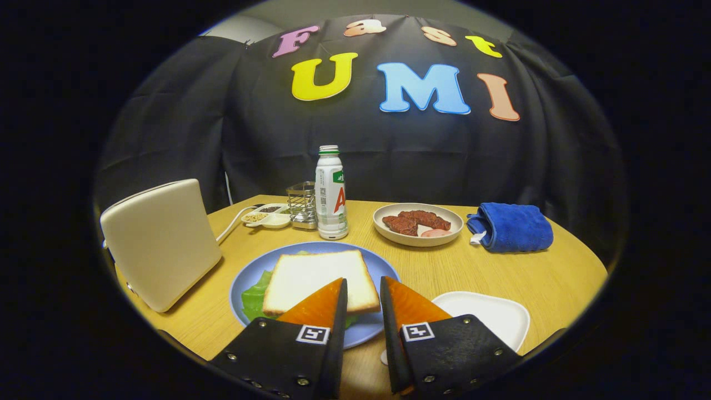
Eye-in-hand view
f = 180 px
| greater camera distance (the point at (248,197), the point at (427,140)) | The point at (248,197) |
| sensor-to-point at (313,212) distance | 40.5 cm |
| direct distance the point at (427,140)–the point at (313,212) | 50.1 cm |
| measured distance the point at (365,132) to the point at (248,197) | 71.9 cm |
